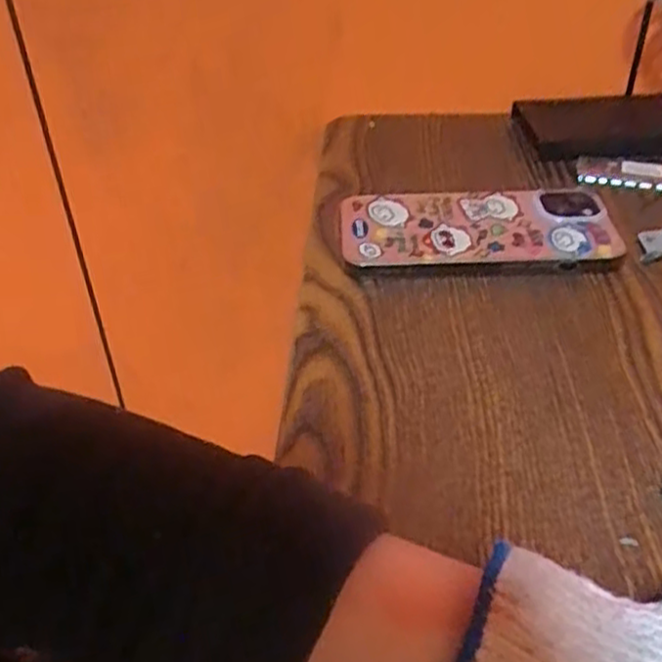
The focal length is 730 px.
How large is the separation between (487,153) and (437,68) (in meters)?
0.18

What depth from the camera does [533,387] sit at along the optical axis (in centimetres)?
29.6

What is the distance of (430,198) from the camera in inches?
14.81

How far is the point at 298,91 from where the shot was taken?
48.8 cm

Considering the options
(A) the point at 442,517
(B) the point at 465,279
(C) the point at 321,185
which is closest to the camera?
(A) the point at 442,517

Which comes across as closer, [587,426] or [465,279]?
[587,426]

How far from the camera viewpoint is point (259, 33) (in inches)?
15.18

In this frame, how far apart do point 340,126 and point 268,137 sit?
83mm

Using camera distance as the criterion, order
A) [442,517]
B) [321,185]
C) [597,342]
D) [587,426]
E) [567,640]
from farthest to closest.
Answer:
[321,185]
[597,342]
[587,426]
[442,517]
[567,640]

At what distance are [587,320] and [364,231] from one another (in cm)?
11.2

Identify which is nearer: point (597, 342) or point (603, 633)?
point (603, 633)

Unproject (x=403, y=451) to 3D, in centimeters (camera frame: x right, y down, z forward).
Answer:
(2.7, 4.5, 27.4)

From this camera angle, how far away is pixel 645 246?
35.6cm

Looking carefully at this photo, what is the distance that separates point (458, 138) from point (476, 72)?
0.20 m

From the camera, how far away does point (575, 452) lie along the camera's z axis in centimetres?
27.1

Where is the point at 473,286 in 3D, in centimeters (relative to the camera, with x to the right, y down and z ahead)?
(6.8, -2.1, 34.6)

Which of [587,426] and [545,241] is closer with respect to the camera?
[587,426]

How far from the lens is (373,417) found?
0.934 feet

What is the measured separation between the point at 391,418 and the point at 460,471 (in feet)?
0.11

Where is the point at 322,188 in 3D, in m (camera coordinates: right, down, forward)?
(-0.005, -0.079, 0.404)

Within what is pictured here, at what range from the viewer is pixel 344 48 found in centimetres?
48.2

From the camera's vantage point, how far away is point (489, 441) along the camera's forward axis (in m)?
0.28

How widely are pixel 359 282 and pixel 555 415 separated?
0.365 feet
